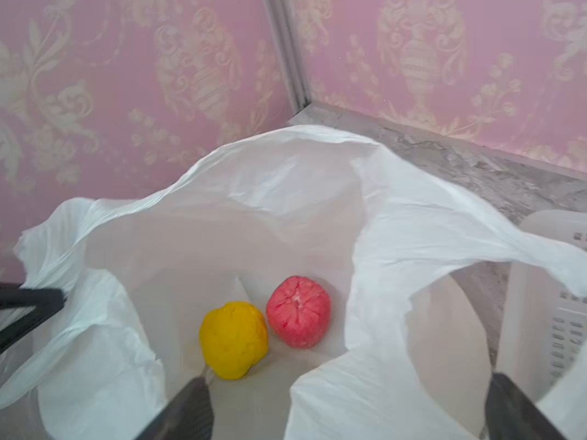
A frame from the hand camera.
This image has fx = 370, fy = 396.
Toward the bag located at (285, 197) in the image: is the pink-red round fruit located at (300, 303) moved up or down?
Up.
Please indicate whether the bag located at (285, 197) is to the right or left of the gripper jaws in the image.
Left.
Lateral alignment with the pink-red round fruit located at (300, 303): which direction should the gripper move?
Left.
